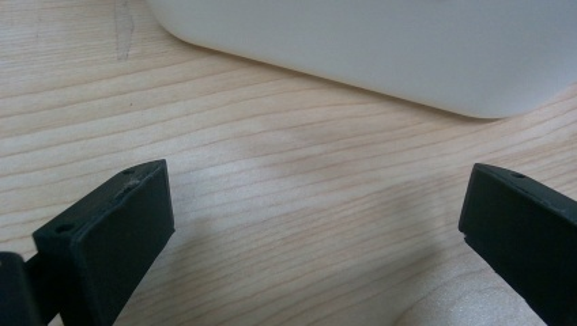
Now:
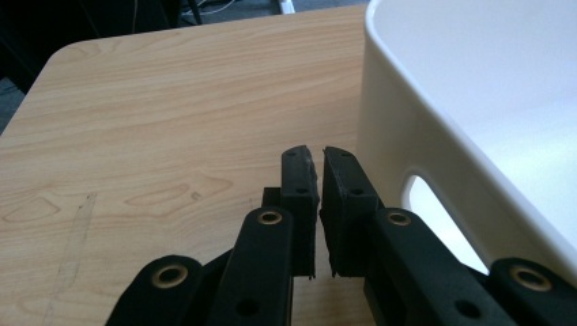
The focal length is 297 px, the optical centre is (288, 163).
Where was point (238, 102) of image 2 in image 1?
out of view
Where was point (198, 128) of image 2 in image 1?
out of view
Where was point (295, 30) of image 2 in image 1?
out of view
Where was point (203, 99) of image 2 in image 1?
out of view
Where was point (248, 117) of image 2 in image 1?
out of view
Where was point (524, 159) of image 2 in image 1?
out of view
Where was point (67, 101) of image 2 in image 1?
out of view
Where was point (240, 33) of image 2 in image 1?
out of view
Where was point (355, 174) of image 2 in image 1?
on the gripper
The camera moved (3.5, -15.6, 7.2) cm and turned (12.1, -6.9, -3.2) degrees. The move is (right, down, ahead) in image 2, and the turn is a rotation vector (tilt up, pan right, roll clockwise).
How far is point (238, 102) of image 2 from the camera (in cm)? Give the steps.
Same point in image 1: out of view, so can't triangulate
Depth by eye ≈ 21.6 cm
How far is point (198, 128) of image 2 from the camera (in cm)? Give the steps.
Same point in image 1: out of view, so can't triangulate
Depth by eye ≈ 20.2 cm
